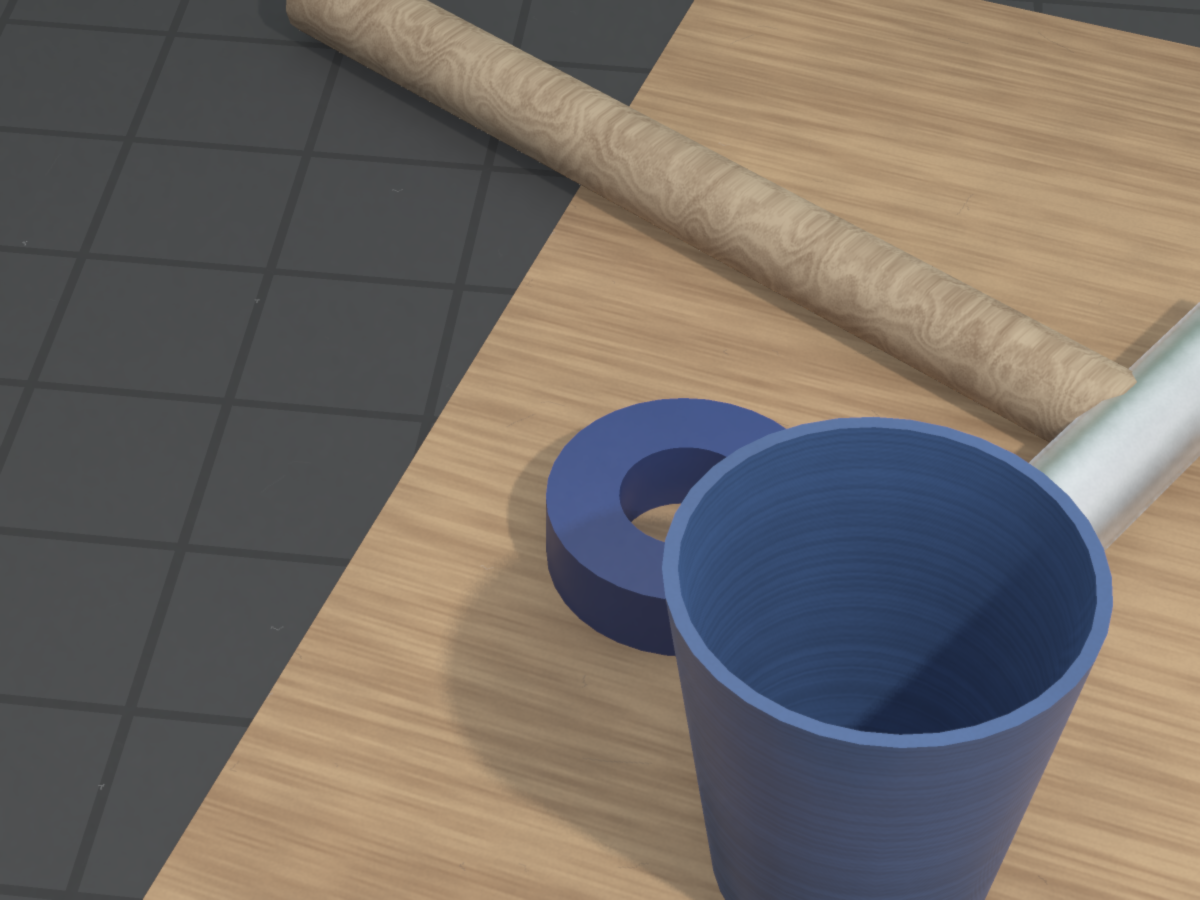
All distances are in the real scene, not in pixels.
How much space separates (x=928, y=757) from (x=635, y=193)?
260 millimetres

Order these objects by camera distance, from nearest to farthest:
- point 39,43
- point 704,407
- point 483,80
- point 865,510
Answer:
point 865,510 → point 704,407 → point 483,80 → point 39,43

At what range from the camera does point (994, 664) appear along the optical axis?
536 mm

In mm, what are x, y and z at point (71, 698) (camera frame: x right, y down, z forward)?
(-119, 56, 583)

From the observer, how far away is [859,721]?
0.56m

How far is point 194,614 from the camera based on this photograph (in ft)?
1.97

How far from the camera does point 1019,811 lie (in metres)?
0.51

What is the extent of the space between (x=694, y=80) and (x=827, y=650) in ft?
0.81

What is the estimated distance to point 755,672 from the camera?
0.55 metres

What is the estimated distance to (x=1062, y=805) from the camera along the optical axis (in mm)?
564

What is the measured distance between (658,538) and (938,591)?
9.8cm

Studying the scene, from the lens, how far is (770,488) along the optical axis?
1.711 feet

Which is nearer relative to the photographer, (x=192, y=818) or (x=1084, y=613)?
(x=1084, y=613)

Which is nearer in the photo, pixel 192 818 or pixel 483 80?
pixel 192 818

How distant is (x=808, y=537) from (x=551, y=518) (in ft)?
0.27

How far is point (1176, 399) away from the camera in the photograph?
61.9 cm

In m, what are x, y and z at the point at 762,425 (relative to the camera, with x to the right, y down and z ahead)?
(0.039, -0.006, 0.620)

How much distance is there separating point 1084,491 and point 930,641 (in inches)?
2.82

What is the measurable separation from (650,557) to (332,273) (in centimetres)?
14.7

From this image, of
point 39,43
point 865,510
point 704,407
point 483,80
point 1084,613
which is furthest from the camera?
point 39,43

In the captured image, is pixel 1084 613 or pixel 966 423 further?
pixel 966 423

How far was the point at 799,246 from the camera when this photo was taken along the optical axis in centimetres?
66.2

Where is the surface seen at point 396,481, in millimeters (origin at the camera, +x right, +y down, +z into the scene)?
(-50, 8, 633)
